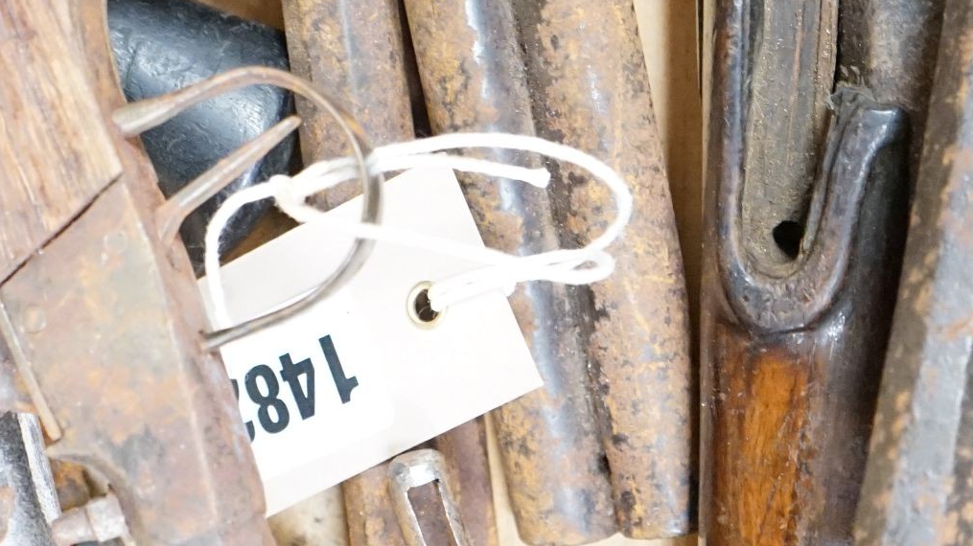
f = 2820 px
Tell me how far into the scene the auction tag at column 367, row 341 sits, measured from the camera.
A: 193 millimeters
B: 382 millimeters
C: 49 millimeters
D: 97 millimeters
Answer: B
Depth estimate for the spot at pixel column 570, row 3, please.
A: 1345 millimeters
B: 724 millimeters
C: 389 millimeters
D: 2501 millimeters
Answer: C
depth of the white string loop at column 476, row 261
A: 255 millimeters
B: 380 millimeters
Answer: B
